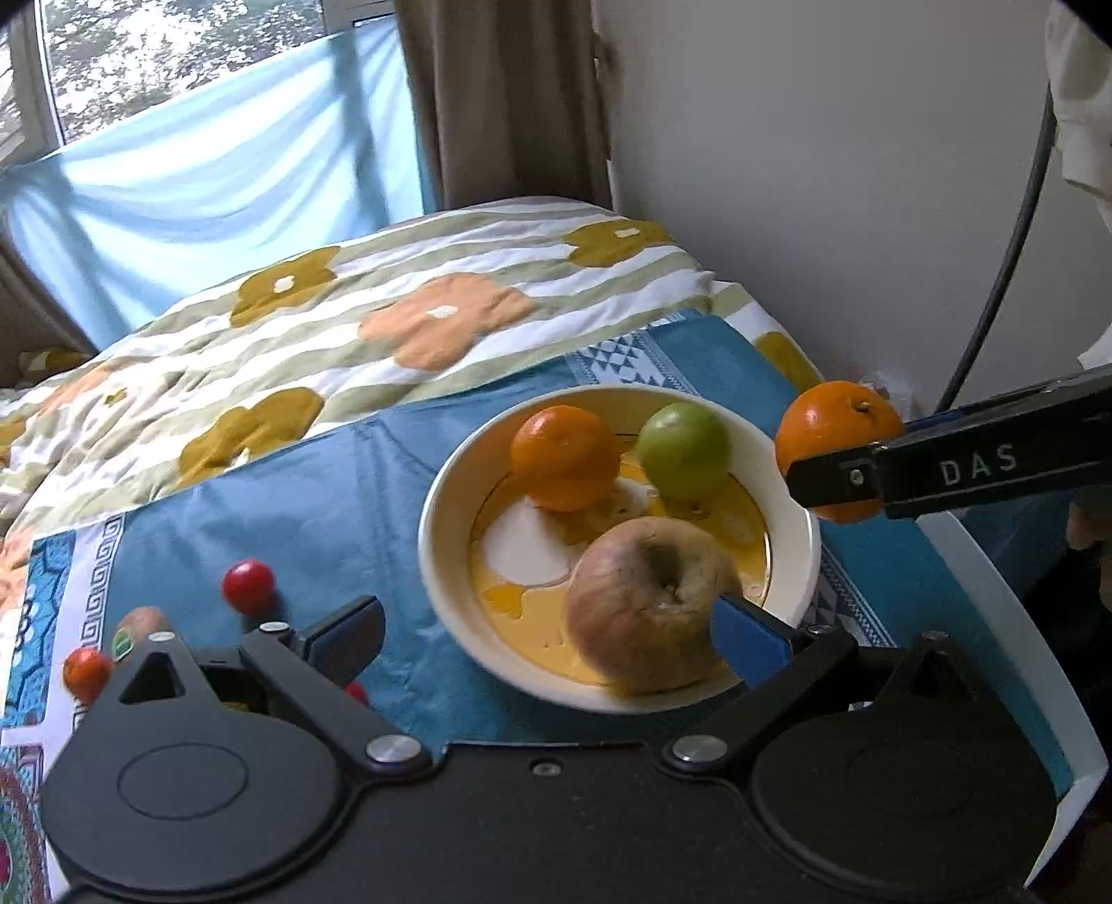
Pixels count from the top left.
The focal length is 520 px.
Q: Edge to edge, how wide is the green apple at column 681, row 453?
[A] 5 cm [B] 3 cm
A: [A] 5 cm
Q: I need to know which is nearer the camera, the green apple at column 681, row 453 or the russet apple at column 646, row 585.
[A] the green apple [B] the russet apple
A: [B] the russet apple
